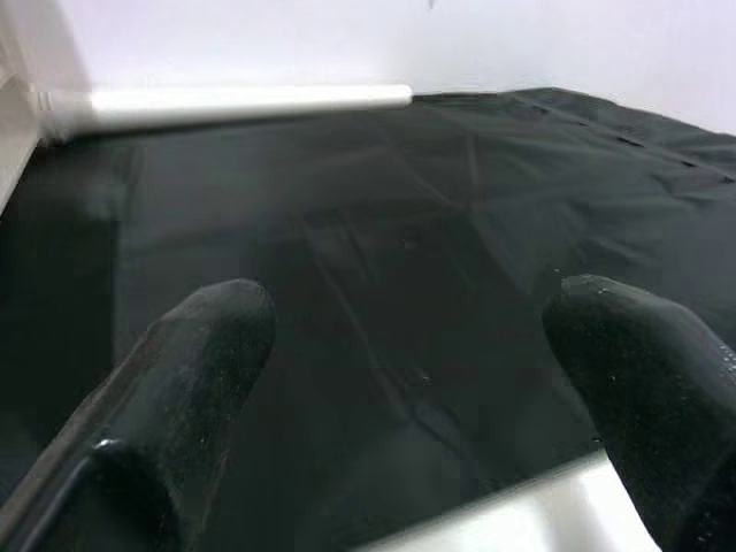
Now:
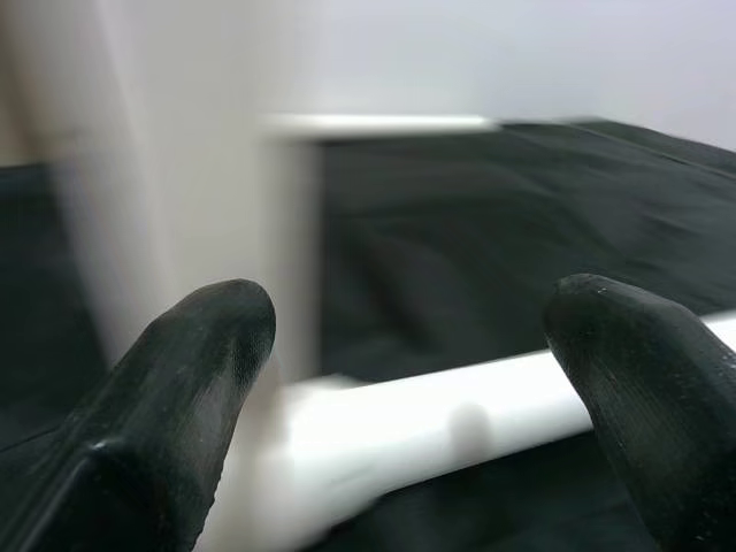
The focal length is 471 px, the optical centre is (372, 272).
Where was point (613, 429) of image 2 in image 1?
on the gripper
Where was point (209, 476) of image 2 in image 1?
on the gripper
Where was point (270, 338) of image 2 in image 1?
on the gripper
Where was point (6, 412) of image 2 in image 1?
out of view
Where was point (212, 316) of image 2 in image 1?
on the gripper
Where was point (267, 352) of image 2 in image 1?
on the gripper
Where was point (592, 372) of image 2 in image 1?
on the gripper
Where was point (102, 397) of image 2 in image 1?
on the gripper
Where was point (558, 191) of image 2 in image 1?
[461, 196]
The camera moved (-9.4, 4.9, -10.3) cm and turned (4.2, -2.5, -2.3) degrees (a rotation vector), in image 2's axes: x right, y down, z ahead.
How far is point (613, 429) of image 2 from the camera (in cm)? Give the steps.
Same point in image 1: it moves with the camera, so can't triangulate
Depth ≈ 7.7 cm
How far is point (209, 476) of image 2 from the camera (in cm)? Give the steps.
Same point in image 1: it moves with the camera, so can't triangulate
Depth ≈ 7.0 cm
